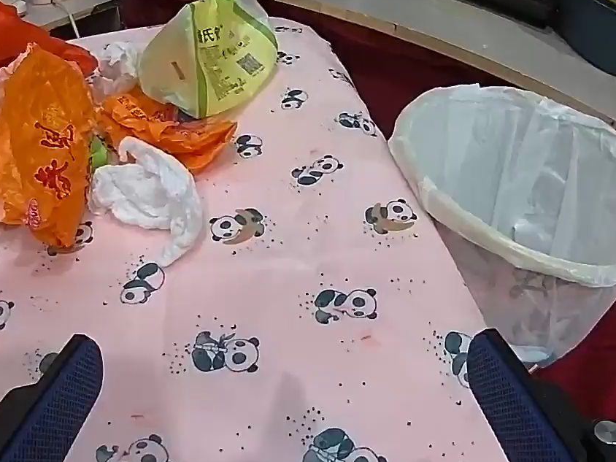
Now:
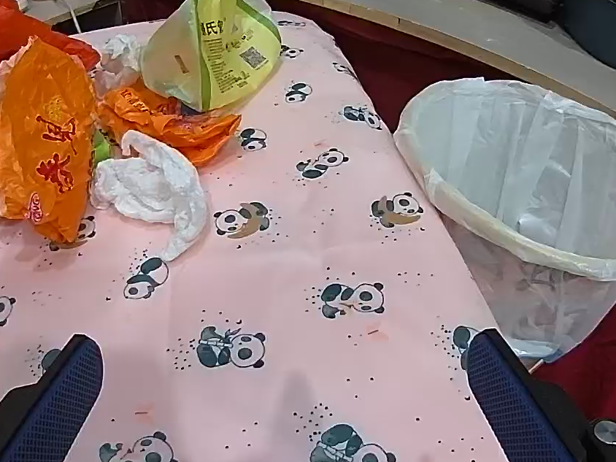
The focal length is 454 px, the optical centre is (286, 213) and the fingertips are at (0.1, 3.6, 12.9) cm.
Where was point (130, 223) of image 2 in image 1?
[127, 229]
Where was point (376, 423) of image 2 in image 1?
[368, 427]
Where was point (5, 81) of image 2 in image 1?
[4, 87]
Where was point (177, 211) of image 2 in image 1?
[173, 217]
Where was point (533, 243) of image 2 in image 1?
[526, 250]
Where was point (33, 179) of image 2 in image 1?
[32, 185]
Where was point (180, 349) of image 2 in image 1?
[175, 354]
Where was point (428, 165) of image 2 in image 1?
[421, 172]
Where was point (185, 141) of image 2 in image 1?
[182, 148]
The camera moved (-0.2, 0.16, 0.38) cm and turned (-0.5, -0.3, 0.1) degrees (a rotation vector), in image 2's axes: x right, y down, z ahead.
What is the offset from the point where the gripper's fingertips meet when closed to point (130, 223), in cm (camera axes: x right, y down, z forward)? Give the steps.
Match in image 1: (127, 229)
Lens distortion: small
With the camera's turn undone = (127, 229) rotated by (0.5, 0.3, -0.1) degrees = (130, 225)
Disparity in y = 225 - 223 = 2 px, too small to triangulate
Estimated depth ~ 29.0 cm
Right of the camera ~ -10.4 cm
Down from the camera ~ 0.7 cm
From the fingertips = (right, down, depth) - fingertips = (-10.4, 0.7, 29.0) - (0.1, 3.6, 12.9) = (-10.5, -2.9, 16.1) cm
Between the fingers? no
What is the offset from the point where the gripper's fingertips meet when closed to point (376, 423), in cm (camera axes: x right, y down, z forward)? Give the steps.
Match in image 1: (368, 427)
Lens distortion: too large to triangulate
Estimated depth ~ 19.2 cm
Right of the camera ~ 4.2 cm
Down from the camera ~ 9.8 cm
From the fingertips = (right, down, depth) - fingertips = (4.2, 9.8, 19.2) - (0.1, 3.6, 12.9) = (4.1, 6.2, 6.3) cm
Between the fingers? no
